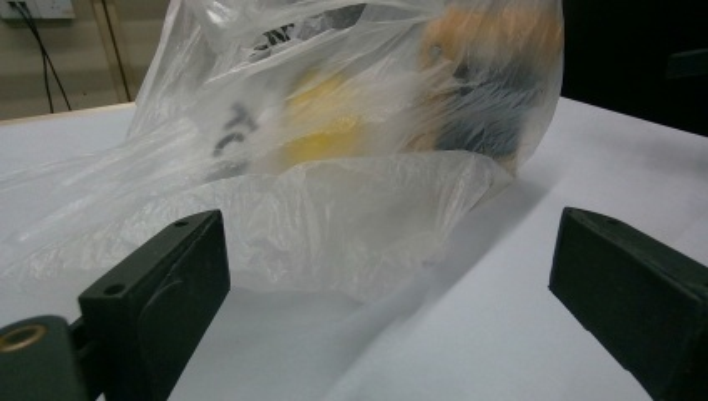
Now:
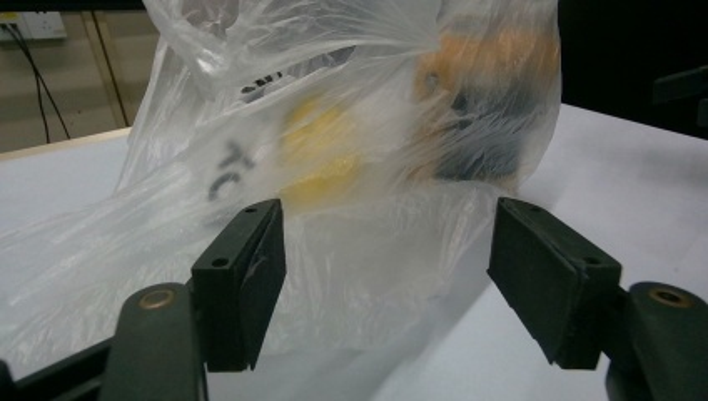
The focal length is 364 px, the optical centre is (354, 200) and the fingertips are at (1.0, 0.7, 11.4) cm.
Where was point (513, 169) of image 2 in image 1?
[512, 149]
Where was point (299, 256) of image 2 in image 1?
[300, 200]
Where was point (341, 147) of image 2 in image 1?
[345, 108]
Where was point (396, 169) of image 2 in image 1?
[398, 135]
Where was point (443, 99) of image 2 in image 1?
[445, 67]
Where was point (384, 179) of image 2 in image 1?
[386, 143]
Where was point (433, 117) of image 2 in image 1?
[435, 83]
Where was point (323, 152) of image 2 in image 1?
[326, 113]
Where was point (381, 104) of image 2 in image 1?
[385, 72]
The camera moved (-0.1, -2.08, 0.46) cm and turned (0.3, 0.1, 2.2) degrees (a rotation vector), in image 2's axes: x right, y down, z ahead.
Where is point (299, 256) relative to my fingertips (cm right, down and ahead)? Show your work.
Same point in image 1: (300, 200)
Lens distortion: small
Without the rotation = (300, 200) rotated by (-0.3, -0.1, -2.2) degrees = (299, 204)
Parallax in y = 204 - 256 = -52 px
Pixels from centre = 204 - 200 = 4 px
Depth = (focal length · move down - pixels from centre · move ahead) / parallax = (364 · (-2.08) - 4 · 0.46) / (-52) = (-757.12 - 1.84) / (-52) = -758.96 / (-52) = 14.6 cm
Right of the camera = (x - centre x) · depth / focal length = (299 - 354) · 14.6 / 364 = -2.2 cm
Down from the camera = (y - centre y) · depth / focal length = (256 - 200) · 14.6 / 364 = 2.2 cm
Offset = (right, down, depth) - fingertips = (-2.2, 2.2, 14.6) - (1.0, 0.7, 11.4) = (-3.2, 1.5, 3.2) cm
Would the fingertips close on that exact spot? no
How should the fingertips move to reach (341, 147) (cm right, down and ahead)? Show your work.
Same point in image 1: (345, 108)
Lens distortion: small
Without the rotation = (345, 108) rotated by (-0.3, -0.1, -2.2) degrees = (341, 110)
Parallax in y = 110 - 147 = -37 px
Pixels from centre = 110 - 200 = -90 px
Depth = (focal length · move down - pixels from centre · move ahead) / parallax = (364 · (-2.08) - (-90) · 0.46) / (-37) = (-757.12 - (-41.4)) / (-37) = -715.72 / (-37) = 19.3 cm
Right of the camera = (x - centre x) · depth / focal length = (341 - 354) · 19.3 / 364 = -0.7 cm
Down from the camera = (y - centre y) · depth / focal length = (147 - 200) · 19.3 / 364 = -2.8 cm
Offset = (right, down, depth) - fingertips = (-0.7, -2.8, 19.3) - (1.0, 0.7, 11.4) = (-1.7, -3.5, 7.9) cm
Would the fingertips close on that exact spot? no
